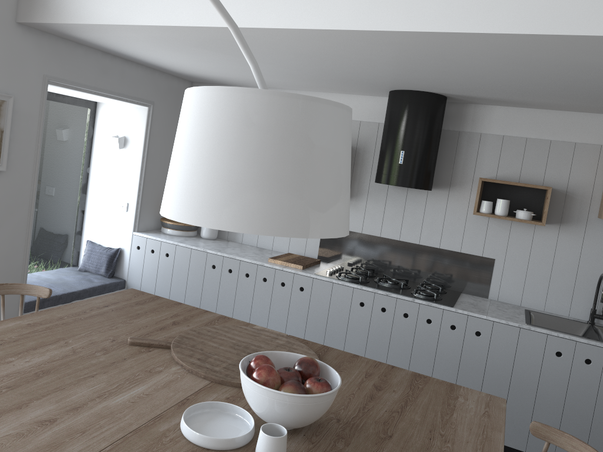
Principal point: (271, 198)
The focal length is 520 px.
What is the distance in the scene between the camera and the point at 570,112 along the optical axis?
141 inches

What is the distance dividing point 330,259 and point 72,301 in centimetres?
206

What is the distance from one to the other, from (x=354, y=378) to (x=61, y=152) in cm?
337

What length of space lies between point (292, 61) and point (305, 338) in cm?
197

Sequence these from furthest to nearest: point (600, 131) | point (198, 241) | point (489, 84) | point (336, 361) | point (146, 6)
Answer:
point (198, 241) → point (600, 131) → point (489, 84) → point (146, 6) → point (336, 361)

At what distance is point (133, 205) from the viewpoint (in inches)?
177

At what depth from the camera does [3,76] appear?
10.4 ft

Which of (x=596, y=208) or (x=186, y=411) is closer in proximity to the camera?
(x=186, y=411)

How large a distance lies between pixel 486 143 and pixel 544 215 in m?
0.68

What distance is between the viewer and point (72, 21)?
9.79ft

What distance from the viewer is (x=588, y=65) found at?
232 centimetres

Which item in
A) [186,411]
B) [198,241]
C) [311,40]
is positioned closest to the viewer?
[186,411]

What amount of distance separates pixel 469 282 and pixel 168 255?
2.71 metres

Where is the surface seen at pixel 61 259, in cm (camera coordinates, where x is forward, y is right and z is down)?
(460, -185, 54)

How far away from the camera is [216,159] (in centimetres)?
105

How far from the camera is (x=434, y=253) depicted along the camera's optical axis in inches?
156

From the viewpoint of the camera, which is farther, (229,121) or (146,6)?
(146,6)

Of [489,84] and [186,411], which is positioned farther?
[489,84]

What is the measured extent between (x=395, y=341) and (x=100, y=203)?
9.12ft

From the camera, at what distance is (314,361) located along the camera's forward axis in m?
1.66

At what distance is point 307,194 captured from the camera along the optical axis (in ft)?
3.47

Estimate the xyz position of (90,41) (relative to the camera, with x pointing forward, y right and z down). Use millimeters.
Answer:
(3485, -1212, -1050)

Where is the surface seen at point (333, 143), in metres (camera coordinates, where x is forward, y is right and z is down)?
(1.10, 0.13, -0.11)
